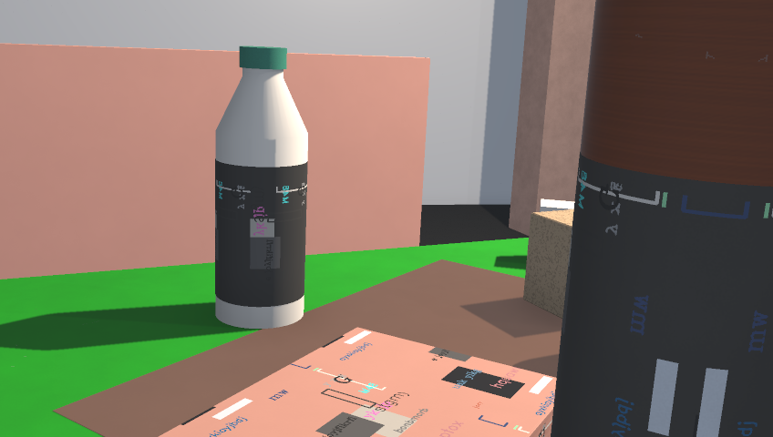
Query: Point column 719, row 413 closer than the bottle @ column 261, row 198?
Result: Yes.
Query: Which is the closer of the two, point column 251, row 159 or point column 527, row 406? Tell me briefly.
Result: Point column 527, row 406 is nearer the lens.
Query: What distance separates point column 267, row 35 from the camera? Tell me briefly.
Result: It's about 3.865 m away.
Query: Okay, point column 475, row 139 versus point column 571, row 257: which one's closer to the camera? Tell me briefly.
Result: Should be point column 571, row 257.
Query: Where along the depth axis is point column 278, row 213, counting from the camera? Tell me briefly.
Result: Approximately 0.513 m.
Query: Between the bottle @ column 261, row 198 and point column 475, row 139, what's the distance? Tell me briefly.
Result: They're about 3.792 m apart.
